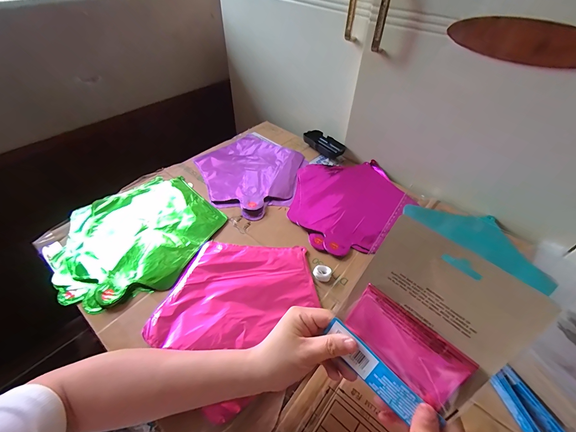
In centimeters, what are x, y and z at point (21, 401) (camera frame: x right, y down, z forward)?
(-24.0, 16.7, 24.2)

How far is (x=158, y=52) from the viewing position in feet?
2.80

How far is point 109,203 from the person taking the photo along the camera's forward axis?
517 mm

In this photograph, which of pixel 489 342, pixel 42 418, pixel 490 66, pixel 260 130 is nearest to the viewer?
pixel 489 342

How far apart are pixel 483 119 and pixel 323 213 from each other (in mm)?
430

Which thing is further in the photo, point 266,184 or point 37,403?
point 266,184

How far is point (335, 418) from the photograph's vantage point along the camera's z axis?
0.30m

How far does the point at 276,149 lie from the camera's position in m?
0.66

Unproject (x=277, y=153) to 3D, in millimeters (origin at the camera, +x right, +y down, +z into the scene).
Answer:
(-24, -146, 645)

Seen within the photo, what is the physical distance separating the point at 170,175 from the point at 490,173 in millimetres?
707

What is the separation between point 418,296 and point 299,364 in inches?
4.93

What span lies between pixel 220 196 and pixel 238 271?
7.19 inches

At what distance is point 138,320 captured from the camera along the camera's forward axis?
1.222 ft

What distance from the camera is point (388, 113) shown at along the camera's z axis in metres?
0.63

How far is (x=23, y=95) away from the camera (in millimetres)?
666

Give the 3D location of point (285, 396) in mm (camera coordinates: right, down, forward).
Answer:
(-3, 214, 322)

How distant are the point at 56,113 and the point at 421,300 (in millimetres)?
1015

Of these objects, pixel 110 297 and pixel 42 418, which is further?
pixel 110 297

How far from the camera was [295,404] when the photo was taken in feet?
1.03

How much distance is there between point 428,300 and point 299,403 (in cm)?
20.5

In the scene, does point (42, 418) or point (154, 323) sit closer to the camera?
point (42, 418)

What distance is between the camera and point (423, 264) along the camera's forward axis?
219mm

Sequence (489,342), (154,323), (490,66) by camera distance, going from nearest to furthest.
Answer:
1. (489,342)
2. (154,323)
3. (490,66)
